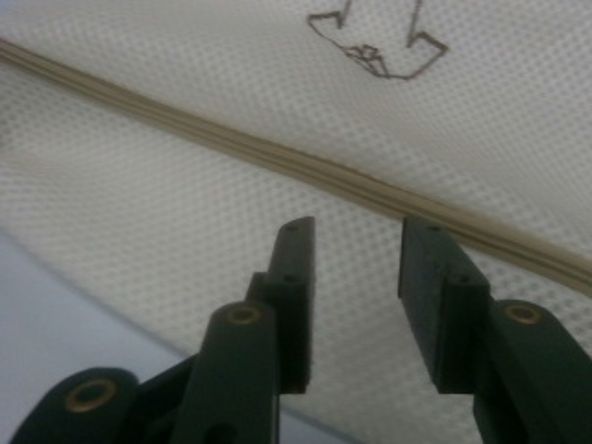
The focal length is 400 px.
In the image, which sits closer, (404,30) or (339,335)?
(339,335)

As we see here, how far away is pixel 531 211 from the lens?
0.451 ft

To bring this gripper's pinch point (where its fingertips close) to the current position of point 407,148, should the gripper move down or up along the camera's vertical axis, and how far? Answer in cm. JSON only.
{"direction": "up", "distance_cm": 3.5}

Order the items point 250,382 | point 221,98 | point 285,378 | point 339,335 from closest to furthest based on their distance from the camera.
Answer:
point 250,382
point 285,378
point 339,335
point 221,98

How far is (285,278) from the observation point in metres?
0.078

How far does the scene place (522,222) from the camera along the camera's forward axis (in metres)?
0.135

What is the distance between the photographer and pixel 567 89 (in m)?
0.176

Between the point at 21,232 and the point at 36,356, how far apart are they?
5.0cm

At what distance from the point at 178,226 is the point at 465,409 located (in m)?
0.120

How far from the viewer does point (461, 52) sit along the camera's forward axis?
0.187 metres

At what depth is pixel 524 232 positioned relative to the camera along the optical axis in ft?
0.435

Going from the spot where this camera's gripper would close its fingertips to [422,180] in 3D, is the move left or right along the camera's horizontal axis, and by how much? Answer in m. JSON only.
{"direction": "right", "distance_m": 0.032}

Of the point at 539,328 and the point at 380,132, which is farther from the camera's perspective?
the point at 380,132

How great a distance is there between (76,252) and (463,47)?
0.630 ft

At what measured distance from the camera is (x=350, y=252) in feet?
0.475

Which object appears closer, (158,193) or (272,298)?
(272,298)

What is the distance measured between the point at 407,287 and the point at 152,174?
125mm

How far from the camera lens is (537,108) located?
176 mm

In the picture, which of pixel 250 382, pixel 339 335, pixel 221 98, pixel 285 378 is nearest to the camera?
pixel 250 382

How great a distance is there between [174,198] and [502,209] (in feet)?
0.418

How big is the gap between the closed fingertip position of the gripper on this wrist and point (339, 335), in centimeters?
3.7

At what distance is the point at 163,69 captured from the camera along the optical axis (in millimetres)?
182

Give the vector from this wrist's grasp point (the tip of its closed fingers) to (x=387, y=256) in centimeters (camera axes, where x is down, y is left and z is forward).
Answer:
(0.6, -1.6, 2.8)

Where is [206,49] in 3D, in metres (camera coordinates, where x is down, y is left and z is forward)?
(-0.078, 0.040, 0.183)

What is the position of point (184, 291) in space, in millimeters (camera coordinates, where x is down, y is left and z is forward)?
(25, 40, 147)

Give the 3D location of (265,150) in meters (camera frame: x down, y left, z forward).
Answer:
(-0.030, 0.012, 0.169)
